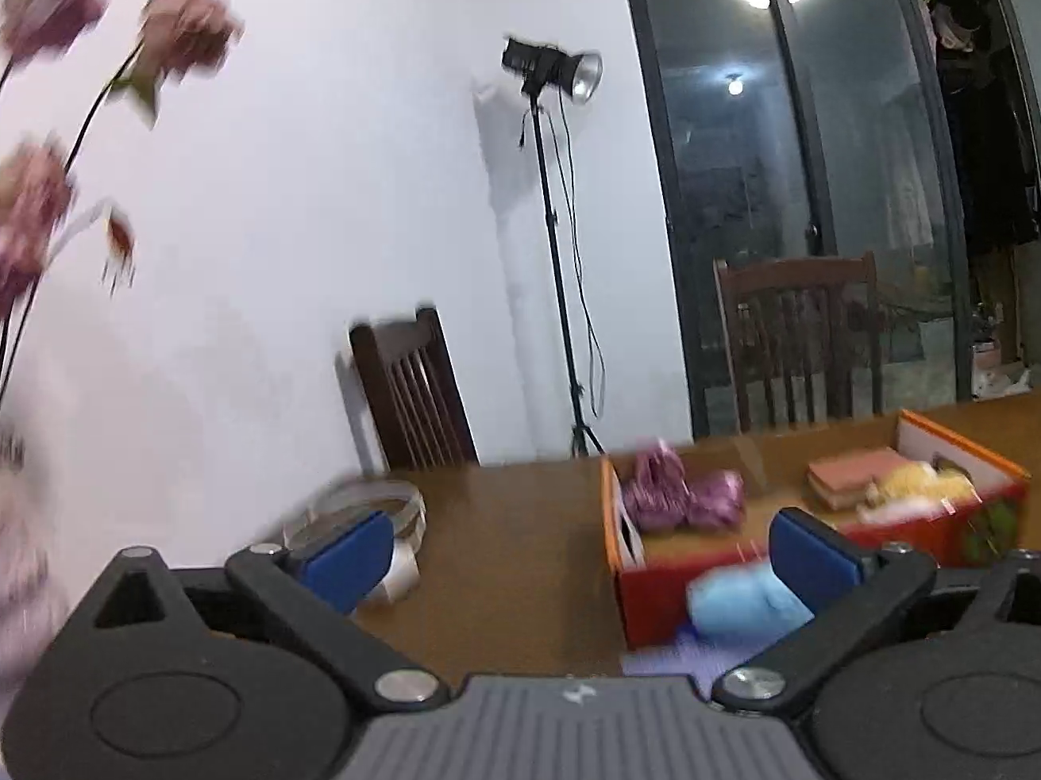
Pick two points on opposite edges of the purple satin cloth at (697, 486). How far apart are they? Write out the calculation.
True span ≈ 11.3 cm
Edges: (625, 486), (743, 486)
Span in pixels = 743 − 625 = 118 px
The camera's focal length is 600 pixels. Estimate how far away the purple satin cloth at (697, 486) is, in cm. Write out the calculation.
Depth = focal length × true span / span in pixels = 600 × 11.3 / 118 = 57.5 cm
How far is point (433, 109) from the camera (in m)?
1.51
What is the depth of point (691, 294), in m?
2.20
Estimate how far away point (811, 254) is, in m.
2.11
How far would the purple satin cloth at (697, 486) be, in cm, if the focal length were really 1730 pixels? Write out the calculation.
Depth = focal length × true span / span in pixels = 1730 × 11.3 / 118 = 165.7 cm
